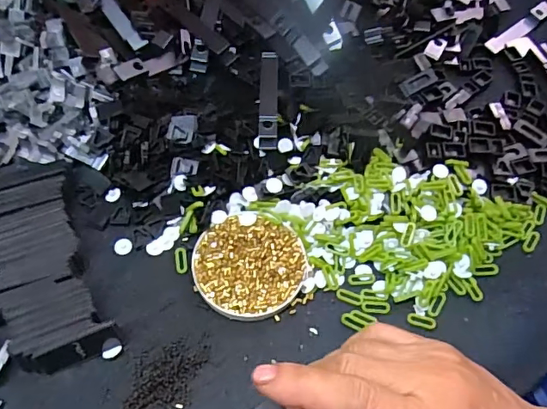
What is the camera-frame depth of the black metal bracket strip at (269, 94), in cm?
39.5
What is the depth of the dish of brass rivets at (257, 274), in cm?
33.7
